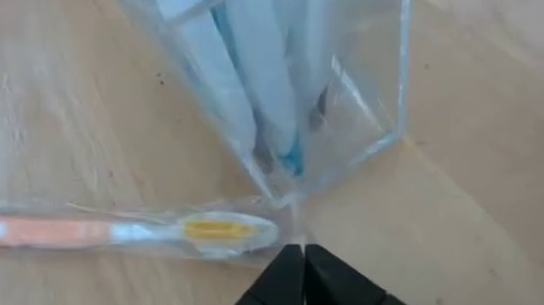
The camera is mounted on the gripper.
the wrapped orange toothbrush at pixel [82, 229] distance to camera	15.9cm
